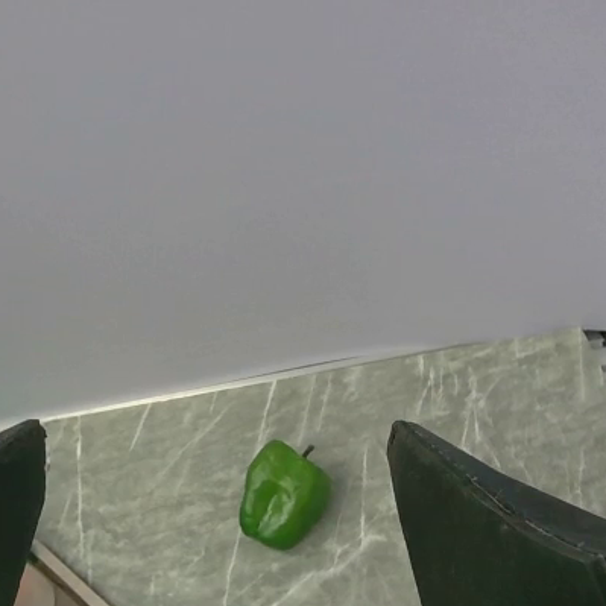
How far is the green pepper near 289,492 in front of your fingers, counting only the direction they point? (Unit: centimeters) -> about 16.7 centimeters
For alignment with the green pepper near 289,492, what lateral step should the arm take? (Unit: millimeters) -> right: 49 millimeters
